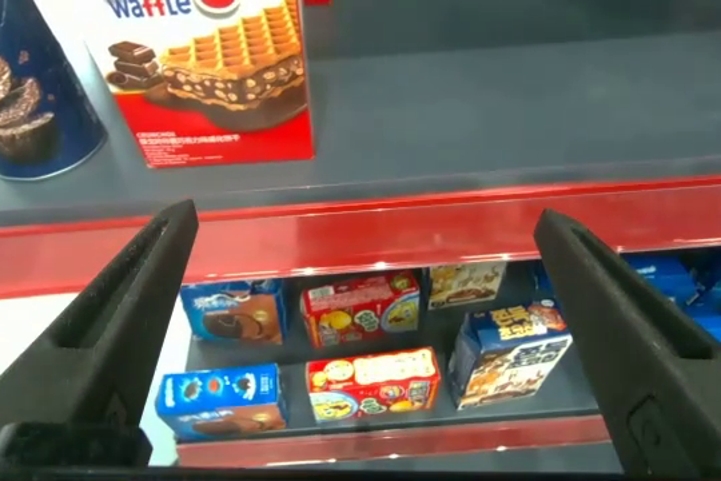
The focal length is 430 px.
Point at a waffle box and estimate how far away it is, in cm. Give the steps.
Pixel: (199, 59)
Edge pixels: (107, 84), (304, 74)
Apparent span = √((304 − 107)² + (84 − 74)²) = 197 px
True span ≈ 9.3 cm
Depth = focal length × true span / apparent span = 430 × 9.3 / 197 = 20.3 cm
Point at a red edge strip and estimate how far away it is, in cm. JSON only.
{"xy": [561, 432], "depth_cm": 55.8}
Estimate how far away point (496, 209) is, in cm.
22.6
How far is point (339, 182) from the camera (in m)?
0.23
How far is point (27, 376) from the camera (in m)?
0.07
